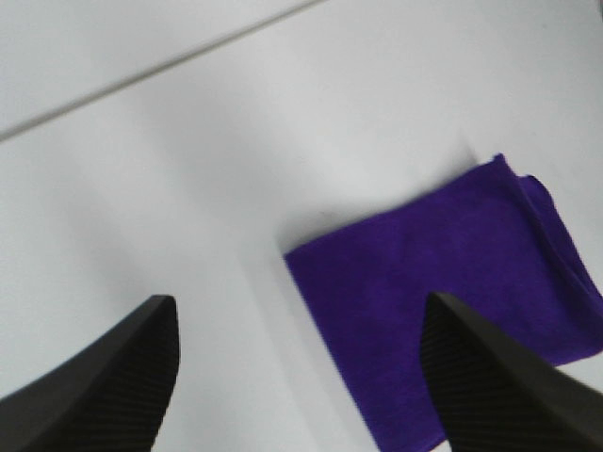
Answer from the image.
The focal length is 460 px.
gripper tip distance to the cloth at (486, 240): 23.5 cm
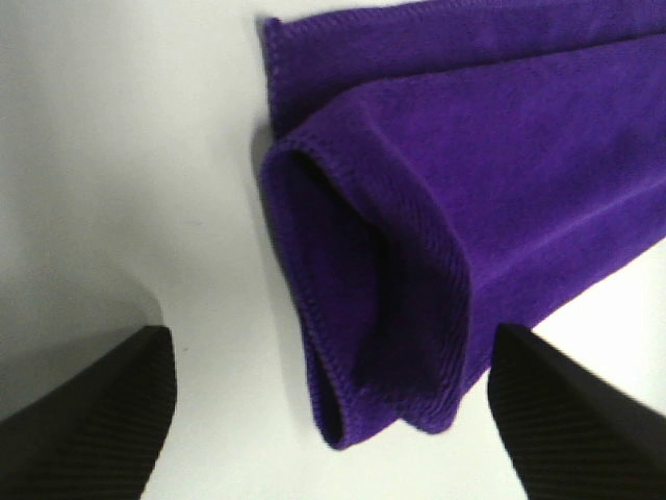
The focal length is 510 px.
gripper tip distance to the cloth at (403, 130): 6.3 cm
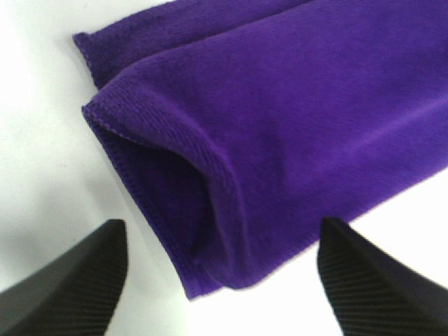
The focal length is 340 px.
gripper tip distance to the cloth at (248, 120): 5.5 cm
